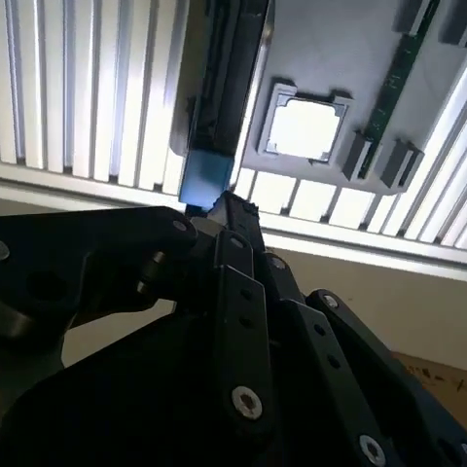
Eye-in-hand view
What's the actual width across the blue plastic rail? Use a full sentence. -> The blue plastic rail is approximately 0.020 m in width.
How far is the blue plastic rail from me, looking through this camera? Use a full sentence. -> The camera is separated from the blue plastic rail by 0.169 m.
